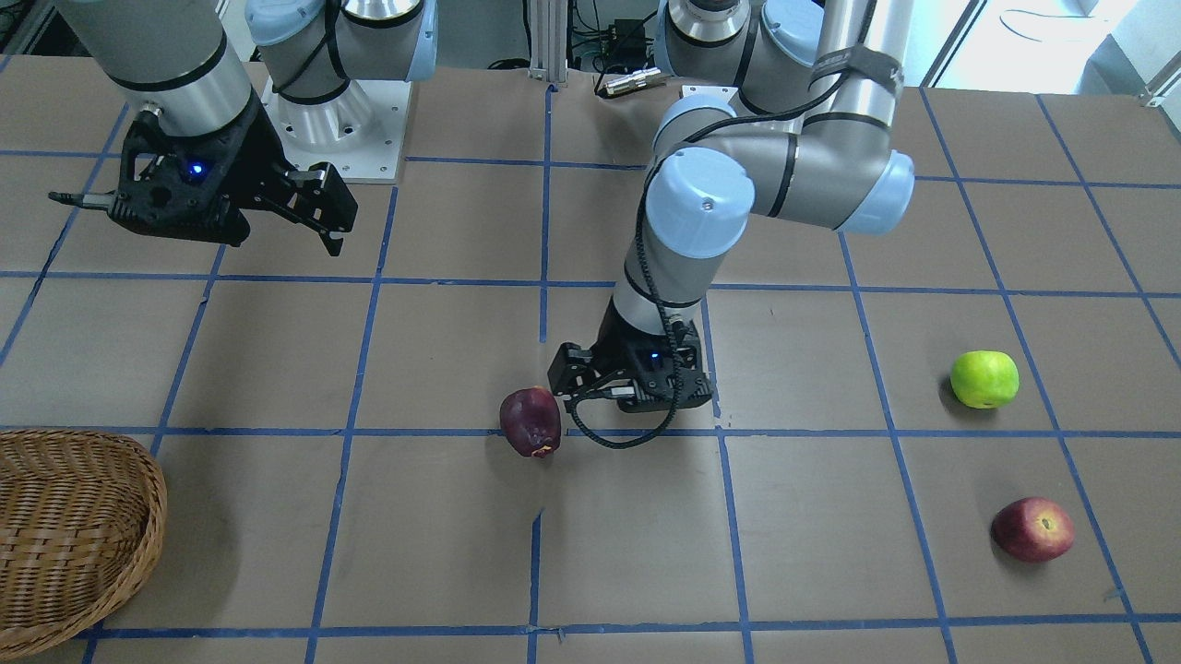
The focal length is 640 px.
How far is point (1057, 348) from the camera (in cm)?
95.6
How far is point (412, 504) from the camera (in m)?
0.80
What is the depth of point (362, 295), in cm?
94.8
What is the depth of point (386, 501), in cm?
80.0
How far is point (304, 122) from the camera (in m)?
1.02
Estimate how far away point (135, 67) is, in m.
0.38
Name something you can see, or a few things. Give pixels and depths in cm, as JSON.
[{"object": "red yellow apple", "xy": [1034, 529], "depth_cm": 75.8}, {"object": "green apple", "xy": [984, 380], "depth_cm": 84.6}, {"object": "brown wicker basket", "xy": [83, 512], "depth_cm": 75.7}, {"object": "aluminium frame post", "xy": [549, 19], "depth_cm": 109.0}]
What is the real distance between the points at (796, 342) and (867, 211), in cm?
41.5
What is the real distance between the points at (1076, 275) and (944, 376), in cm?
33.5
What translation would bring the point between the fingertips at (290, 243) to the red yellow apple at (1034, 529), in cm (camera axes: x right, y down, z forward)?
80.3, 31.5, 16.0
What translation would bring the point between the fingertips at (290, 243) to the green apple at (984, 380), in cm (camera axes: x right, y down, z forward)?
79.6, 14.5, 24.7
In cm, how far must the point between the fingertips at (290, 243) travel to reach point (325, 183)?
12.0
